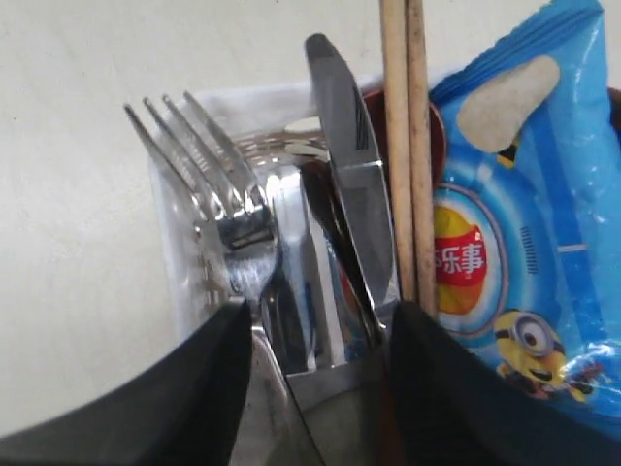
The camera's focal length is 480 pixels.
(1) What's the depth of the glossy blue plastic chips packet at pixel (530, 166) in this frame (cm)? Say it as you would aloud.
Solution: fourteen centimetres
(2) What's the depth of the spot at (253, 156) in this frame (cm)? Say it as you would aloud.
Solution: seventeen centimetres
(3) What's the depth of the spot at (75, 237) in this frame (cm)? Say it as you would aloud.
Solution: twenty-one centimetres
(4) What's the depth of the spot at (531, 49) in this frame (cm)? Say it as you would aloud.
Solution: fourteen centimetres
